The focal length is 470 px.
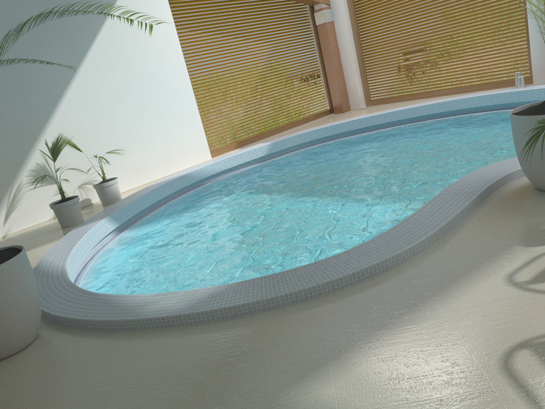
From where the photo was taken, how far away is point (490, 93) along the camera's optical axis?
28.6 feet

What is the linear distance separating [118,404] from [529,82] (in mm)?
9456

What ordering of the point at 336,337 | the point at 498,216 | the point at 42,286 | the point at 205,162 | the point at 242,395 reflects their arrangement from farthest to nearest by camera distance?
1. the point at 205,162
2. the point at 42,286
3. the point at 498,216
4. the point at 336,337
5. the point at 242,395

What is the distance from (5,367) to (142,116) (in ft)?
20.0

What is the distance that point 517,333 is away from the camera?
2196 millimetres

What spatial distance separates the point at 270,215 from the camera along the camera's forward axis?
5842 millimetres

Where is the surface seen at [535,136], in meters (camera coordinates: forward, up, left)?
(2.91, 0.42, -1.62)

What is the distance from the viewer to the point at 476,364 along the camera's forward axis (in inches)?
81.2

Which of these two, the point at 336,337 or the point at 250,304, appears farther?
the point at 250,304

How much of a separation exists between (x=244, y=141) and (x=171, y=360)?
8.02 m

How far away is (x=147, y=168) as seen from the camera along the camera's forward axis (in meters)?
8.66

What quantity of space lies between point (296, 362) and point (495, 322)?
3.28ft

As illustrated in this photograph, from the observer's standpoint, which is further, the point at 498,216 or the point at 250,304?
the point at 498,216

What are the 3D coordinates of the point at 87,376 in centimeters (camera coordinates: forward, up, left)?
(274, -100, 108)

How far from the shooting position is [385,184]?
593cm

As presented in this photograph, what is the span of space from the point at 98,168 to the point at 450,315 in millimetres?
6907

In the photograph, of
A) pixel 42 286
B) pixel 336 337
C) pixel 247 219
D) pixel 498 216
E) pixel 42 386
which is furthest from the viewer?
pixel 247 219

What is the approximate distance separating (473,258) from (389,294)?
25.0 inches

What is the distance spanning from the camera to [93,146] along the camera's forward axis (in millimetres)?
7967

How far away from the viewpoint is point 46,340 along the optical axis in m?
3.33

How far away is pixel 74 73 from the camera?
7.71 meters

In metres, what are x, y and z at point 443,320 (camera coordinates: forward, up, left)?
(2.43, -0.60, -0.88)
